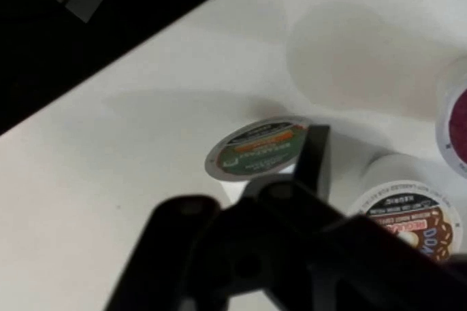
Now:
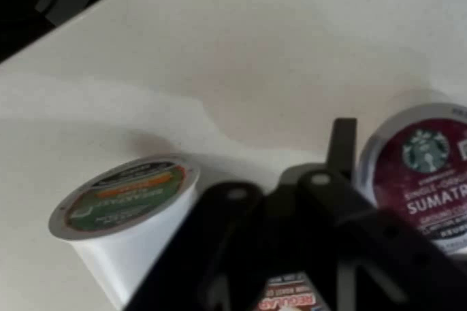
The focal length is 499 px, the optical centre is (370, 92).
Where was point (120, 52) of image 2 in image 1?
[242, 32]
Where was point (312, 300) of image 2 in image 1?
[418, 226]
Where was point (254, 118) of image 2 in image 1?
[352, 84]
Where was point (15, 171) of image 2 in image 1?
[152, 136]
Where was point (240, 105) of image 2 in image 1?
[341, 73]
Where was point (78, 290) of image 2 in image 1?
hidden
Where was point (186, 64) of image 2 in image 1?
[297, 40]
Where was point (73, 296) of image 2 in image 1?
hidden
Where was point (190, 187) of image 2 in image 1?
hidden
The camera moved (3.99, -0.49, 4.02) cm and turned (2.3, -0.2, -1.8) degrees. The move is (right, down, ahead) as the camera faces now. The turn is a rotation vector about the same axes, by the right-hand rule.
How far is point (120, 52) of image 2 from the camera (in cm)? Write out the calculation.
In image 1: (242, 32)
Lens distortion: small
Corrected for the turn = (242, 32) rotated by (-2.3, 0.2, 1.8) degrees = (246, 48)
Parallax in x = 246 - 120 = 126 px
Pixels from centre = 246 - 370 = -124 px
Depth = (focal length × move right - pixels from centre × move ahead) / parallax = (499 × 3.99 - (-124) × 4.02) / 126 = (1991.01 - (-498.48)) / 126 = 2489.49 / 126 = 19.8 cm
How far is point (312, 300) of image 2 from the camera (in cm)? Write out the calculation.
In image 1: (418, 226)
Lens distortion: small
Corrected for the turn = (418, 226) rotated by (-2.3, 0.2, 1.8) degrees = (416, 249)
Parallax in x = 416 - 312 = 104 px
Pixels from centre = 416 - 370 = 46 px
Depth = (focal length × move right - pixels from centre × move ahead) / parallax = (499 × 3.99 - 46 × 4.02) / 104 = (1991.01 - 184.92) / 104 = 1806.09 / 104 = 17.4 cm
